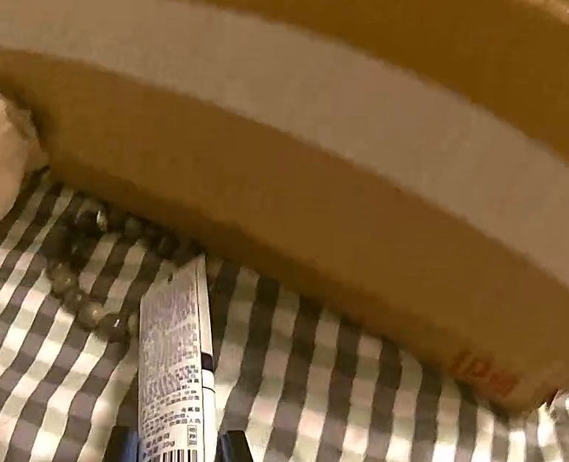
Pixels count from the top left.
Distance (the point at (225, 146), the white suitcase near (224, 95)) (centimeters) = Not in this picture.
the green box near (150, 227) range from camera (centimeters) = Can't see any green box.
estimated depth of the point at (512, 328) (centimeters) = 12.7
